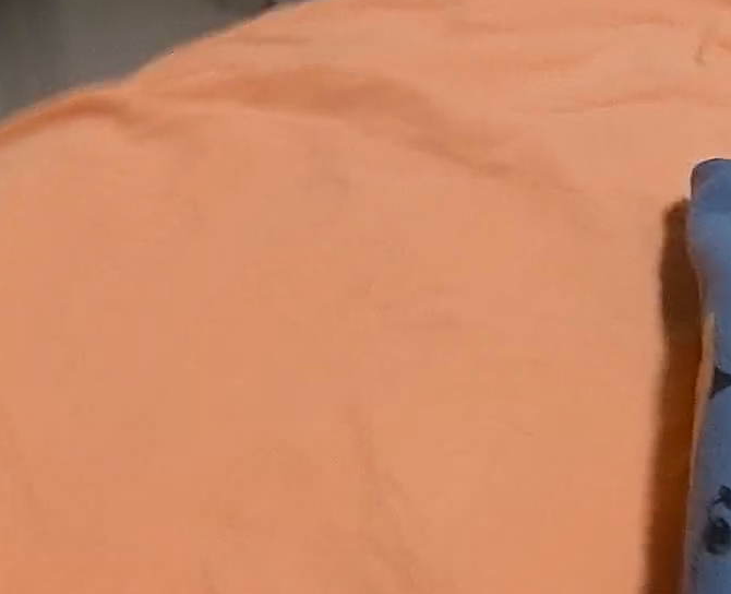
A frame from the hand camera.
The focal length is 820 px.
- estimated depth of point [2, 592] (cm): 16.7
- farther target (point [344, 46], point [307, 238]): point [344, 46]
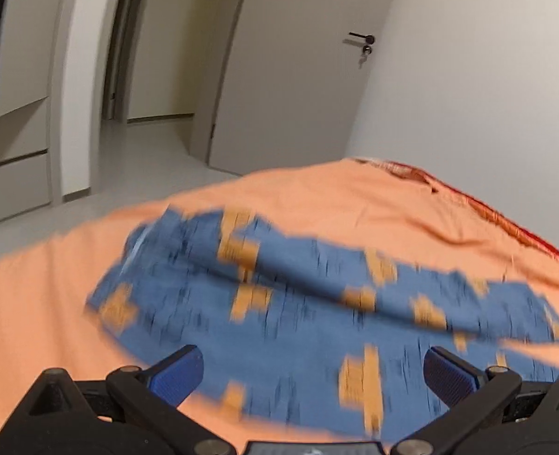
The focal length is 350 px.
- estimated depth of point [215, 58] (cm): 203.9
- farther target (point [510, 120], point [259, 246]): point [510, 120]
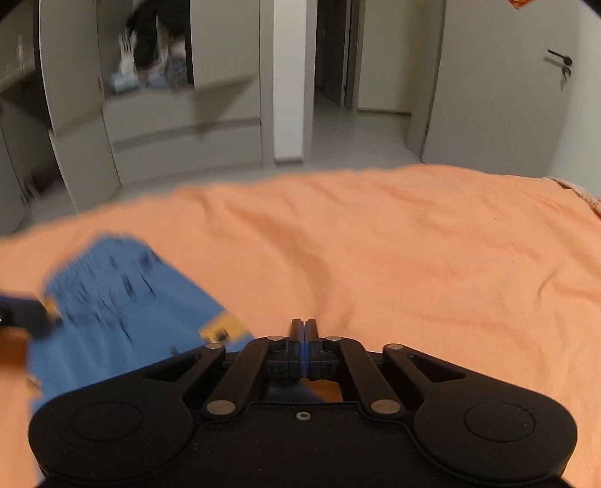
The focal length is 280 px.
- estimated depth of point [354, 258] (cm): 20.5
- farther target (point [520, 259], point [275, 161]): point [275, 161]
